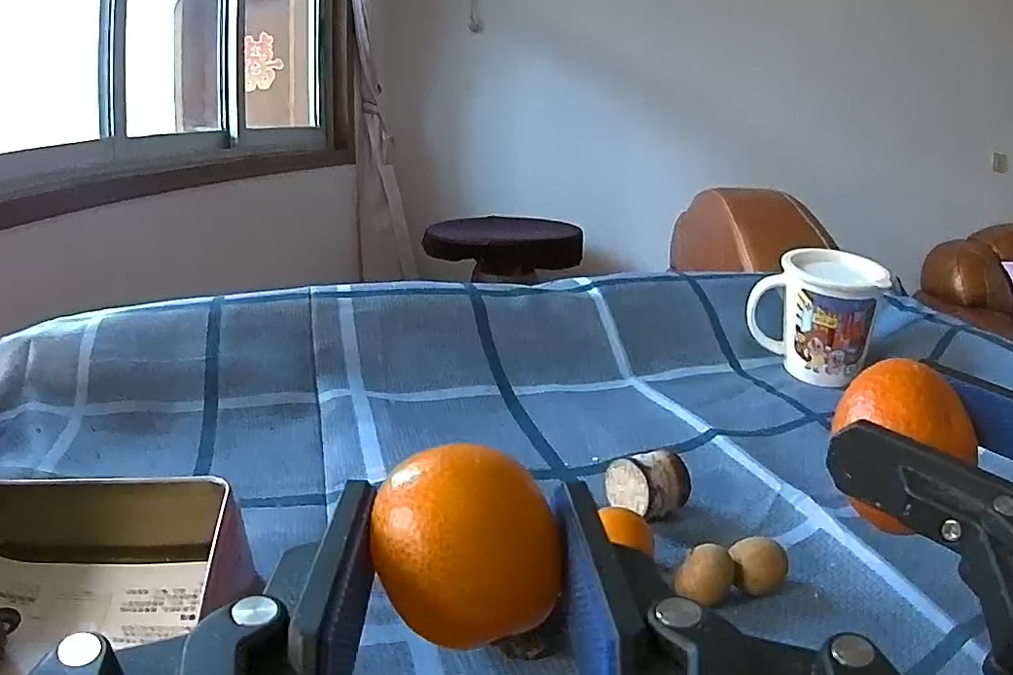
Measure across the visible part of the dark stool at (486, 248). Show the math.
Actual size ~ 59.0 cm
Opposite edges: (423, 248), (582, 248)
Size in the image = 582 - 423 = 159 px
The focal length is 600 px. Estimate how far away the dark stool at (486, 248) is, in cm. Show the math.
Distance from the camera = focal length * actual size / size in the image = 600 * 59.0 / 159 = 222.6 cm
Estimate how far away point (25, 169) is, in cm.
103.1
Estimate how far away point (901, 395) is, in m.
0.118
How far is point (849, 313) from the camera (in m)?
0.400
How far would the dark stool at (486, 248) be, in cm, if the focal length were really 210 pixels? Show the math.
Distance from the camera = focal length * actual size / size in the image = 210 * 59.0 / 159 = 77.9 cm
